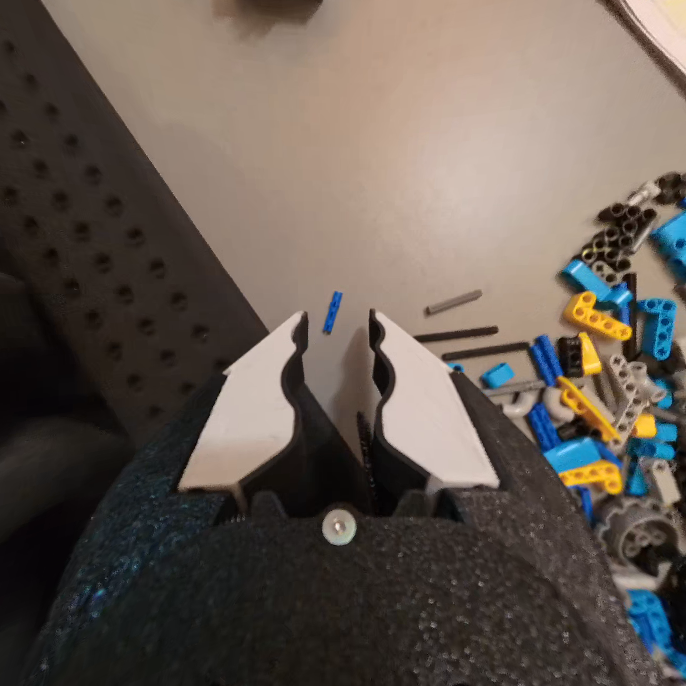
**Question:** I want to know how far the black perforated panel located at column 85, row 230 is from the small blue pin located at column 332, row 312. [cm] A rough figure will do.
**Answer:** It's about 14 centimetres.

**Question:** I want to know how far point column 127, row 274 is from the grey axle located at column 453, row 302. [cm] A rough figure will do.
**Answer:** It's about 18 centimetres.

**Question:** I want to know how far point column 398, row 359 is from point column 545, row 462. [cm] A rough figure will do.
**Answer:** It's about 5 centimetres.

